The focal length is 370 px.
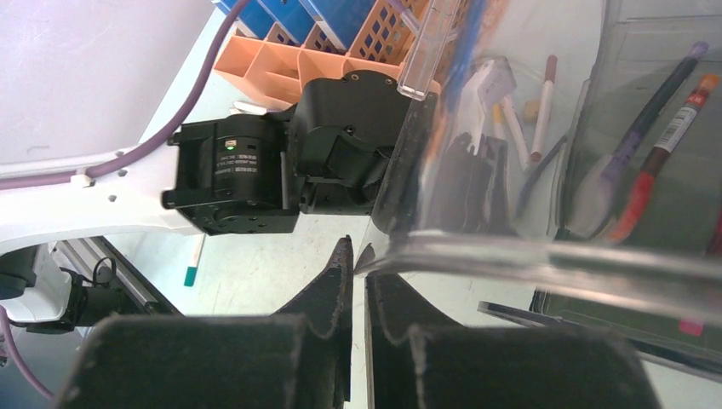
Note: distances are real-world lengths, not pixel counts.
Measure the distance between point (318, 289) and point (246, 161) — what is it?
174 mm

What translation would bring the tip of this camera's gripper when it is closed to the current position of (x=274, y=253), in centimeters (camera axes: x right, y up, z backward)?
(-12.3, -5.1, -36.3)

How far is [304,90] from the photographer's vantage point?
8.71 inches

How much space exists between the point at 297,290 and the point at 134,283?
1.130 ft

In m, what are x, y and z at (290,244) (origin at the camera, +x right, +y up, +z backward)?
(-0.100, -0.055, -0.503)

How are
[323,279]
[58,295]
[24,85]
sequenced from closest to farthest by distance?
[323,279] → [58,295] → [24,85]

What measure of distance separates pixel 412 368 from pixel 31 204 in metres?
0.304

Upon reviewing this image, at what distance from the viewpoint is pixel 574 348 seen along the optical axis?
0.105 ft

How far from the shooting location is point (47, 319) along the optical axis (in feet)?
1.618

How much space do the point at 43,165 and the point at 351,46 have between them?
32.4cm

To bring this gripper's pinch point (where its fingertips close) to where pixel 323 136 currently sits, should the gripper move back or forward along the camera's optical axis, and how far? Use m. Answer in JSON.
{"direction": "forward", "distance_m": 0.063}

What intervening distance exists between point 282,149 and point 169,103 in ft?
2.067

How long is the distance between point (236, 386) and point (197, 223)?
0.247 m

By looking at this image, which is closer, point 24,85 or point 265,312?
point 265,312

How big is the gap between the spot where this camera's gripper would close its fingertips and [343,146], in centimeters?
8.8

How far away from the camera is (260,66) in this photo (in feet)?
1.733

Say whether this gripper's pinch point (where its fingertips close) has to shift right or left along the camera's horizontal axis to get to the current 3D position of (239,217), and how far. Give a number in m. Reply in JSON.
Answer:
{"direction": "left", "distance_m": 0.082}

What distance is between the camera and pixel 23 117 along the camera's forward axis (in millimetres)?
679

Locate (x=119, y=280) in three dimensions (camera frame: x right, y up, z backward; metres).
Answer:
(-0.429, -0.133, -0.639)

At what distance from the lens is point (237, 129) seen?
0.254 metres

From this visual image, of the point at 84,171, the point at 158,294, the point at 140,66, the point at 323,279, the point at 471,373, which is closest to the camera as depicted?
the point at 471,373

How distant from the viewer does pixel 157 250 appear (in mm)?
632

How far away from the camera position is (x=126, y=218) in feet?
0.788

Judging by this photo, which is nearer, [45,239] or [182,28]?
[45,239]

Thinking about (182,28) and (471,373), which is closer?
(471,373)

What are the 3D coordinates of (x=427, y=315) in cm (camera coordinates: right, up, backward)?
(1.4, -2.4, -7.8)

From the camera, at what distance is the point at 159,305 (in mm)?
589
